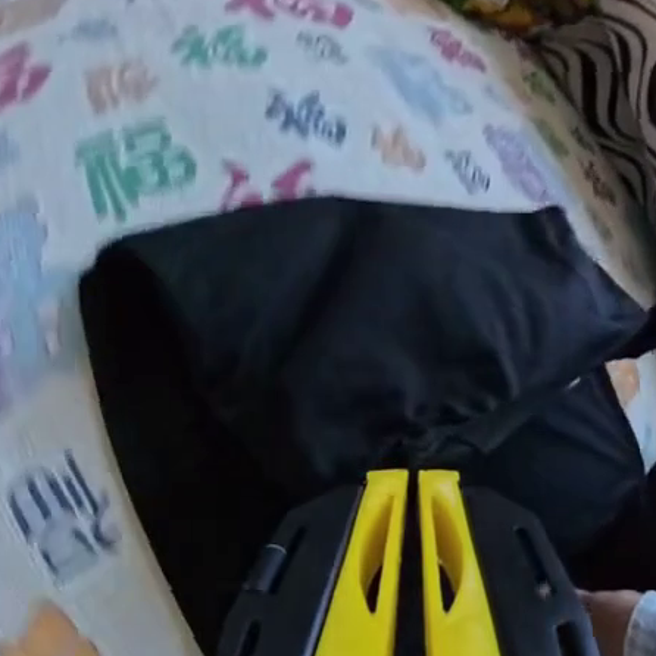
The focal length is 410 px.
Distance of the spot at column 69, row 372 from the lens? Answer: Maybe 23.8 centimeters.
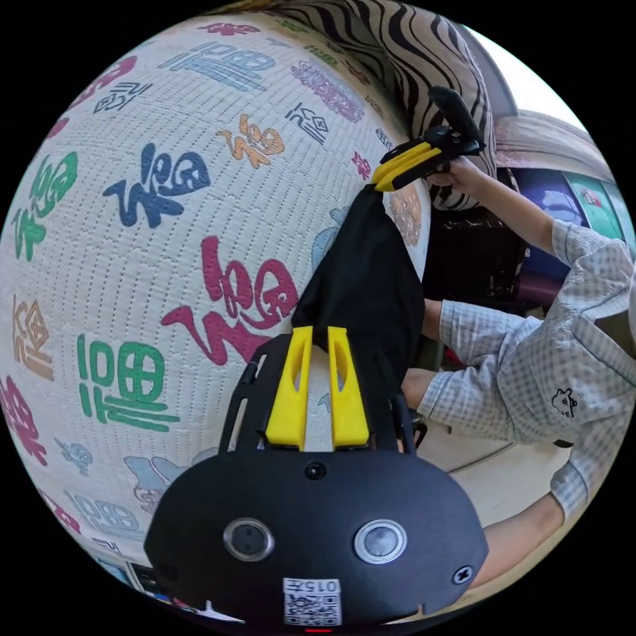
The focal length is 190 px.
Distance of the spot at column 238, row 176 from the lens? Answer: Maybe 12.3 centimeters.
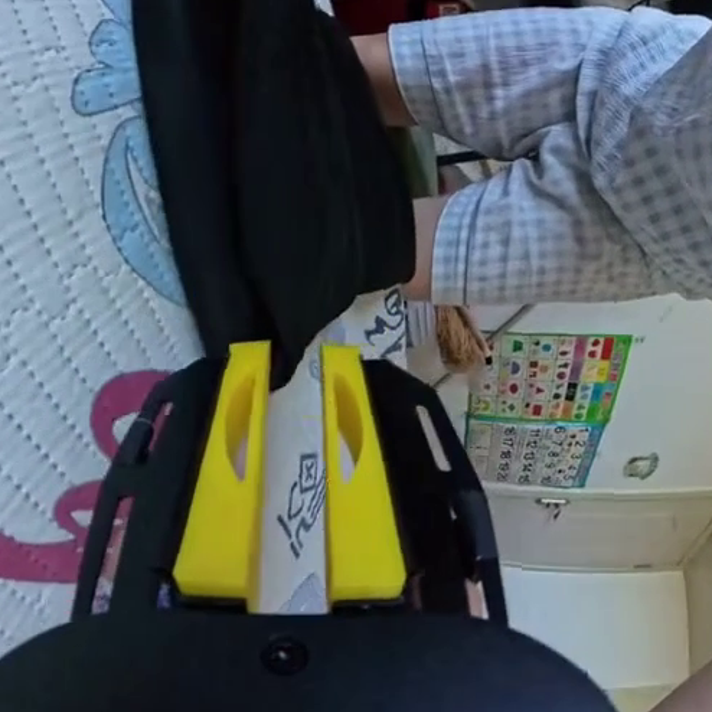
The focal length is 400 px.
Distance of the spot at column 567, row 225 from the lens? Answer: Maybe 36.0 centimeters.
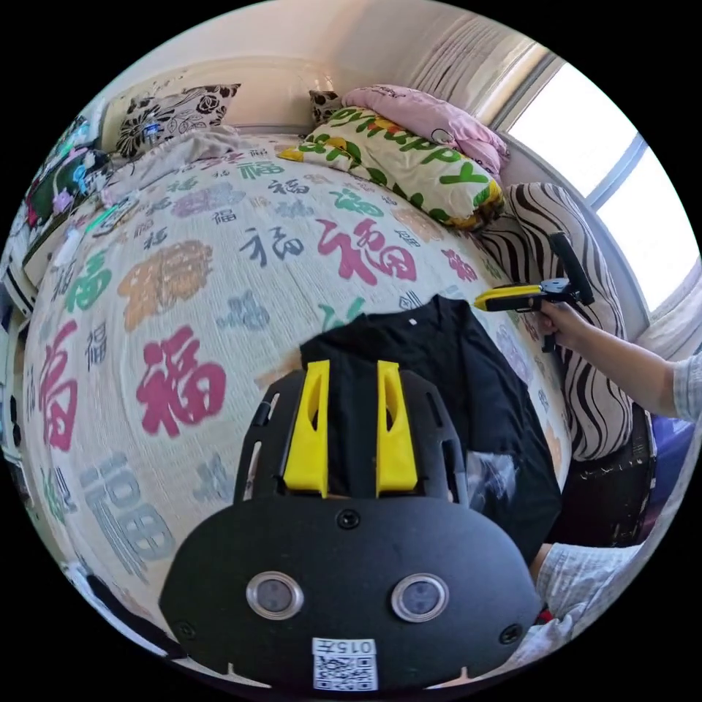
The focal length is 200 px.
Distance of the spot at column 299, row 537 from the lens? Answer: Maybe 4.1 centimeters.
